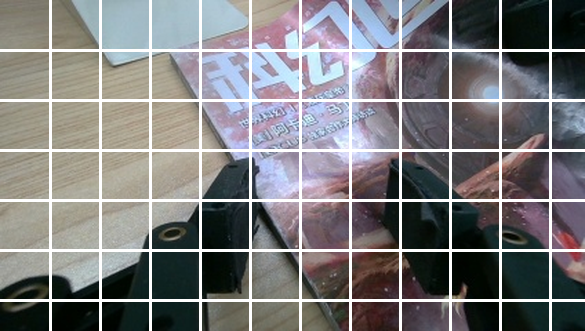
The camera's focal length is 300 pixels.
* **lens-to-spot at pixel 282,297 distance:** 0.095 metres
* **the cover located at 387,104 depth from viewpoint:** 0.146 metres
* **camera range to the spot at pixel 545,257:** 0.056 metres
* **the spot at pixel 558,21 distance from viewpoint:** 0.119 metres
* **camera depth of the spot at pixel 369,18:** 0.157 metres
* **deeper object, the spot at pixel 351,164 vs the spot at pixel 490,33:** the spot at pixel 490,33
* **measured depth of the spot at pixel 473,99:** 0.138 metres
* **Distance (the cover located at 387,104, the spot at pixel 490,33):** 0.055 metres
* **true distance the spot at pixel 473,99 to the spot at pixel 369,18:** 0.067 metres
